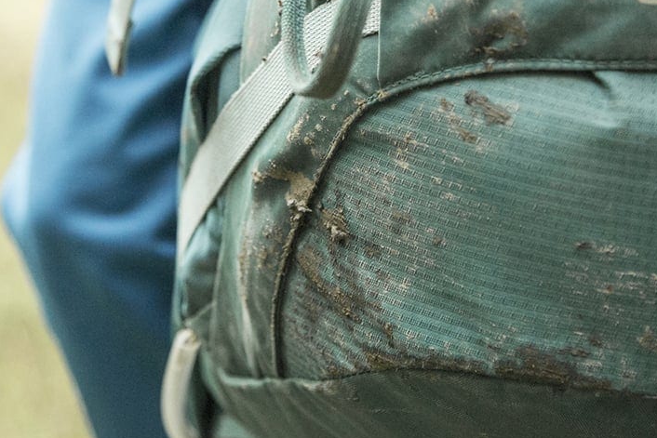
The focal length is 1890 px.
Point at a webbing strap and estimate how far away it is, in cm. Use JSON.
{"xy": [248, 121], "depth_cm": 53.2}
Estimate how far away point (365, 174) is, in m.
0.50
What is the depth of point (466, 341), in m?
0.49
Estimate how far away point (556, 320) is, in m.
0.48
